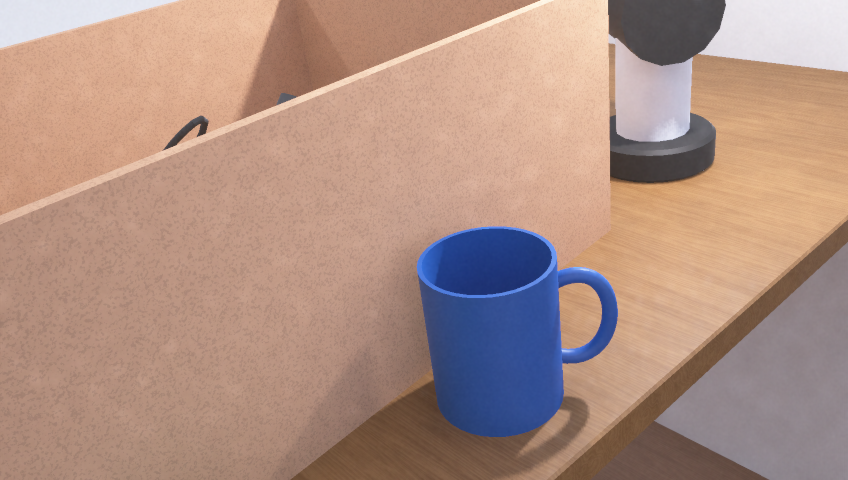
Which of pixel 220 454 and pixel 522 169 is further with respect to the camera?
pixel 522 169

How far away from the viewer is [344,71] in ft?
2.750

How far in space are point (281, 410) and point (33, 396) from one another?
0.146 metres

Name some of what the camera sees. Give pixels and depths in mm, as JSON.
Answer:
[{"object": "mug", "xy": [502, 333], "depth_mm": 438}]

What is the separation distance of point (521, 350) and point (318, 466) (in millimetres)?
147

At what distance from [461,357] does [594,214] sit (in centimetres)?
25.9

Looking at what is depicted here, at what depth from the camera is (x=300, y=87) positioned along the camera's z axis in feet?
2.886

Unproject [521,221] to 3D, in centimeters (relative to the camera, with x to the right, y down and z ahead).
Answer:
(7.4, -1.4, 58.1)

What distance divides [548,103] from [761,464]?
1049 mm

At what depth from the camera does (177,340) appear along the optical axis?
383mm

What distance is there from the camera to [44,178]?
0.696 metres

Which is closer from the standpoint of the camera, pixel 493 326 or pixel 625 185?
pixel 493 326

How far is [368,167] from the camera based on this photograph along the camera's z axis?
45.0 centimetres

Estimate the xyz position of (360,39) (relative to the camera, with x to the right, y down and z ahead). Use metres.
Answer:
(-0.067, -0.210, 0.797)

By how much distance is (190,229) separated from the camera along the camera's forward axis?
1.223ft

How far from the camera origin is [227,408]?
41.7 cm

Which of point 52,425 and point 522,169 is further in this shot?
point 522,169

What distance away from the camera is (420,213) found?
0.494m
